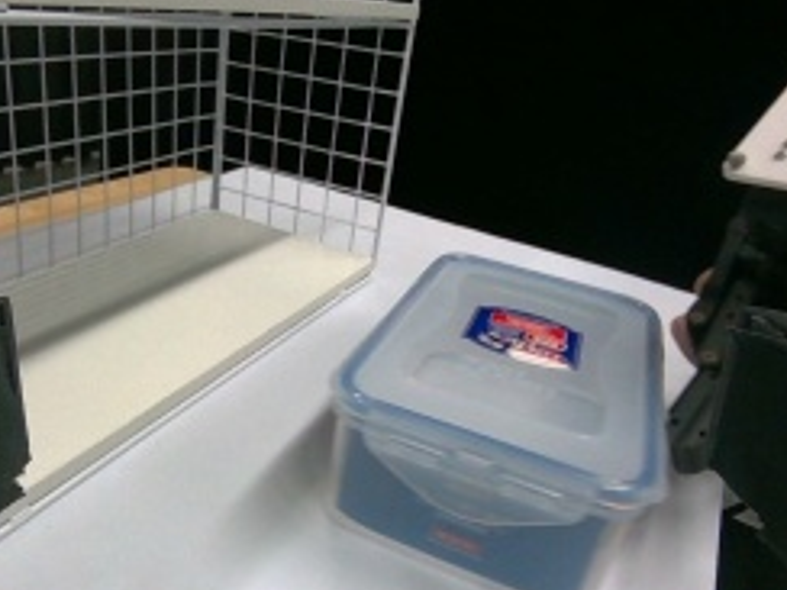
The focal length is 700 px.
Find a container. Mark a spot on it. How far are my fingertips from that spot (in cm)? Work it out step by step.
Where the fingertips would meet: at (363, 343), depth ≈ 11.2 cm
Container: at (495, 414), depth ≈ 27.0 cm
Forward = object depth - fingertip depth = 27.0 - 11.2 = 15.8 cm
Right of the fingertips ≈ 6.6 cm
Down from the fingertips ≈ 3.7 cm
Distance = sqrt(forward^2 + right^2 + down^2) = sqrt(15.8^2 + 6.6^2 + 3.7^2) = 17.5 cm
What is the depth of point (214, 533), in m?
0.283
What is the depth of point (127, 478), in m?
0.307
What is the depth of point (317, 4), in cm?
35.2
